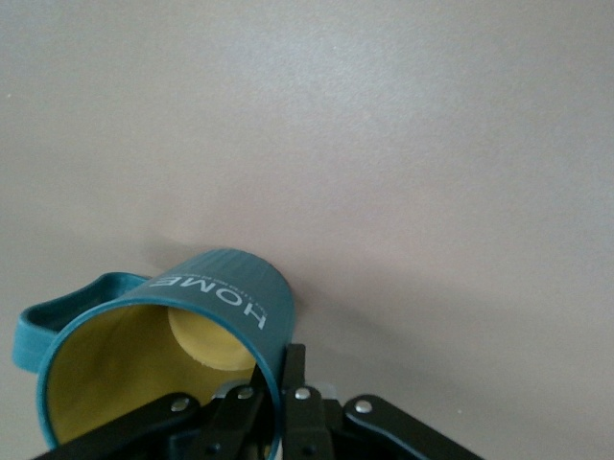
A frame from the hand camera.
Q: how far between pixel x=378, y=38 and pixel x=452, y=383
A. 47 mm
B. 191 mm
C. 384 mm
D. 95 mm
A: B
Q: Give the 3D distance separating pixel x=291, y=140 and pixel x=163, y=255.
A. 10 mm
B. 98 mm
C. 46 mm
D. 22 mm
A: B
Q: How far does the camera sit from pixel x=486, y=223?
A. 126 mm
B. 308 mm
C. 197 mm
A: C
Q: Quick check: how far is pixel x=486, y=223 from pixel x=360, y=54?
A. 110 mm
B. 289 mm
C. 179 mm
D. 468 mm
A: A
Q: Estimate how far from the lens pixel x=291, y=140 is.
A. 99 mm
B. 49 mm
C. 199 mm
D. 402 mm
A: C
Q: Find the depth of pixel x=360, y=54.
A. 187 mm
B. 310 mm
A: A
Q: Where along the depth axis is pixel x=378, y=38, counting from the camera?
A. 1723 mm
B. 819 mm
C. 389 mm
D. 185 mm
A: D
